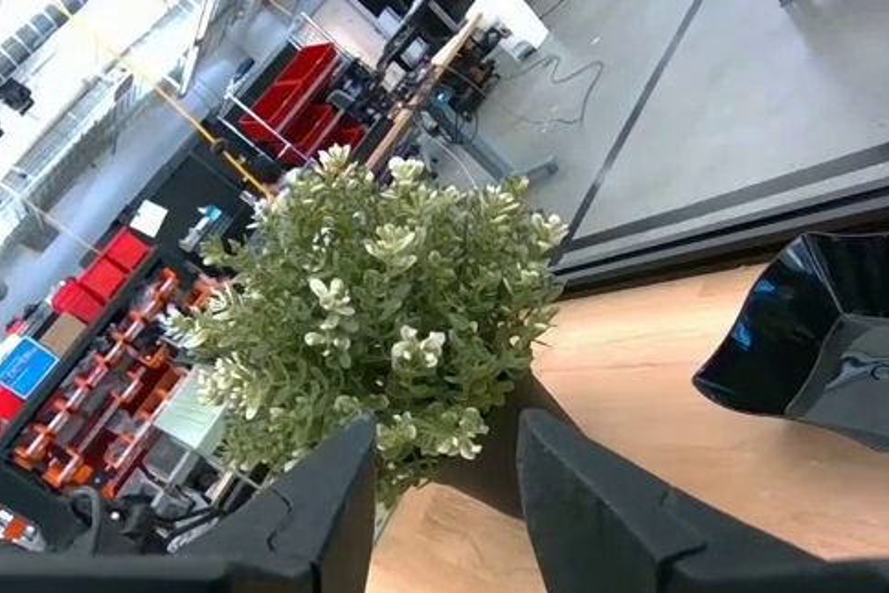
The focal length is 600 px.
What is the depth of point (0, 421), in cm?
204.4
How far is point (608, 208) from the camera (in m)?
2.289
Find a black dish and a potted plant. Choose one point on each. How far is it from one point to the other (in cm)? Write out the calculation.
Black dish: pixel (842, 357), depth: about 25.0 cm
Potted plant: pixel (379, 314), depth: about 24.9 cm
Gap across the image: about 19.7 cm
Depth gap = 25.0 - 24.9 = 0.1 cm
Distance = sqrt(gap across the image^2 + depth gap^2) = sqrt(19.7^2 + 0.1^2) = 19.7 cm
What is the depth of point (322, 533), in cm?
6.3
